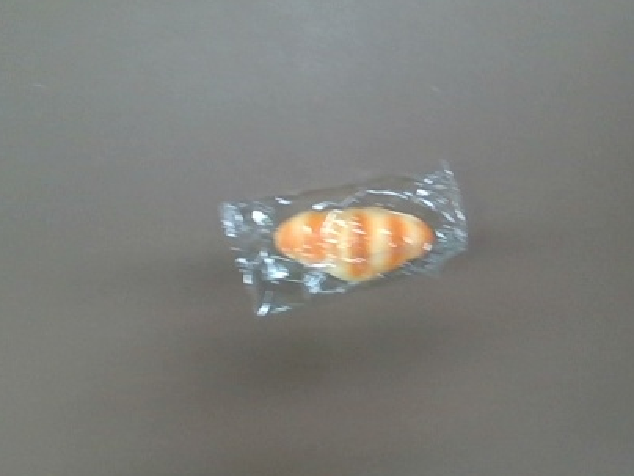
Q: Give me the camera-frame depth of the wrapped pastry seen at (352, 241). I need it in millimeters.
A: around 529 millimeters
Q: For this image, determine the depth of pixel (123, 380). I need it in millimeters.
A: around 575 millimeters
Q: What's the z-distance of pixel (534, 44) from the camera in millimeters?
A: around 516 millimeters
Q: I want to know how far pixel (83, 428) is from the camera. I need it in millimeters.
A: around 585 millimeters
